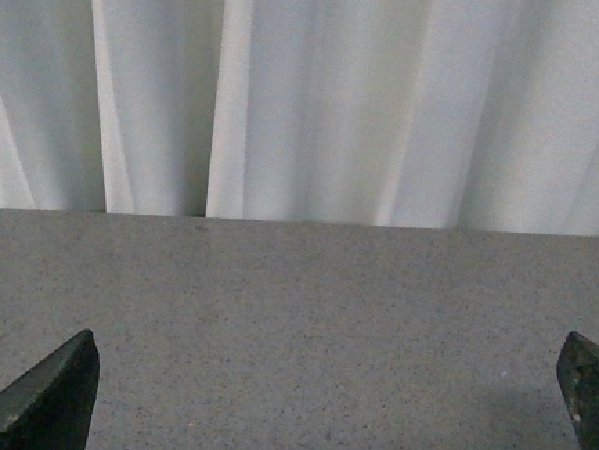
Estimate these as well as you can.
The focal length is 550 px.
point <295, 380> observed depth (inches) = 17.5
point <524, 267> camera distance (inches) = 24.0
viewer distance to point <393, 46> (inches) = 22.3
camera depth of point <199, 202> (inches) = 26.7
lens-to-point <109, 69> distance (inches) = 21.3
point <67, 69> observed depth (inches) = 23.1
